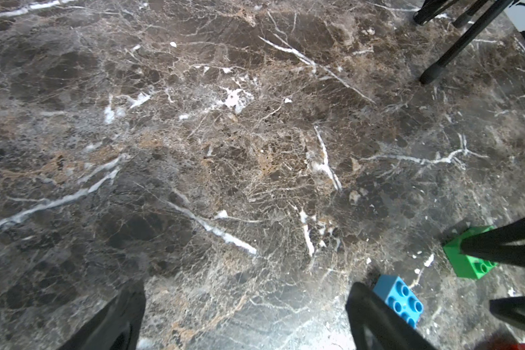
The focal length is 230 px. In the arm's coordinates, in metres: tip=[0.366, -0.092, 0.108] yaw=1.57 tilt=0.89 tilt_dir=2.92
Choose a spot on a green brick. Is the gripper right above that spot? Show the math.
Green brick: at (472, 268)
Where the gripper would land: (210, 279)
Offset right in the picture ≈ 0.266 m
Offset up in the picture ≈ 0.006 m
Picture right, in the arm's axes = (cos(yaw), sin(yaw)) = (cos(1.57), sin(1.57)) = (0.001, 1.000)
Picture up, in the arm's axes = (-sin(yaw), cos(yaw)) = (-1.000, 0.001)
Move = offset right * picture right + offset up * picture up = 0.266 * (0.001, 1.000) + 0.006 * (-1.000, 0.001) = (-0.006, 0.266) m
Target = tip + move = (0.366, -0.092) + (-0.006, 0.266) = (0.360, 0.174) m
Length of the move = sqrt((-0.006)^2 + 0.266^2) = 0.266 m
Lined up (within 0.02 m)? 0.266 >= 0.02, so no
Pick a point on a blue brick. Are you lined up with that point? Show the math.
Blue brick: at (391, 289)
Where the gripper would land: (210, 279)
Offset right in the picture ≈ 0.157 m
Offset up in the picture ≈ -0.009 m
Picture right, in the arm's axes = (cos(yaw), sin(yaw)) = (cos(1.57), sin(1.57)) = (0.001, 1.000)
Picture up, in the arm's axes = (-sin(yaw), cos(yaw)) = (-1.000, 0.001)
Move = offset right * picture right + offset up * picture up = 0.157 * (0.001, 1.000) + (-0.009) * (-1.000, 0.001) = (0.009, 0.157) m
Target = tip + move = (0.366, -0.092) + (0.009, 0.157) = (0.375, 0.065) m
Length of the move = sqrt(0.009^2 + 0.157^2) = 0.157 m
Lined up (within 0.02 m)? 0.157 >= 0.02, so no
